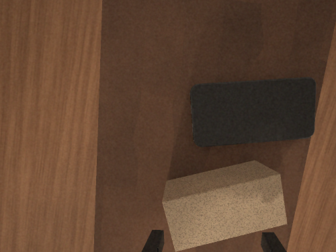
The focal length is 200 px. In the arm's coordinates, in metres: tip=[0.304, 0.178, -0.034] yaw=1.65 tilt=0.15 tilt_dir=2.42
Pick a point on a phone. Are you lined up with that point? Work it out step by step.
Phone: at (252, 111)
Spot straight below the gripper: (206, 216)
Error right in the image ≈ 0.062 m
Error up in the image ≈ 0.102 m
Image right, in the arm's axes = (cos(yaw), sin(yaw)) = (cos(1.65), sin(1.65)) = (-0.079, 0.997)
Image up, in the arm's axes = (-sin(yaw), cos(yaw)) = (-0.997, -0.079)
Move = error right × image right + error up × image up = 0.062 × (-0.079, 0.997) + 0.102 × (-0.997, -0.079) = (-0.107, 0.054) m
Target = tip + move = (0.304, 0.178) + (-0.107, 0.054) = (0.197, 0.232) m
Distance to move = √((-0.107)² + 0.054²) = 0.120 m
Lined up (within 0.02 m)? 0.120 ≥ 0.02, so no
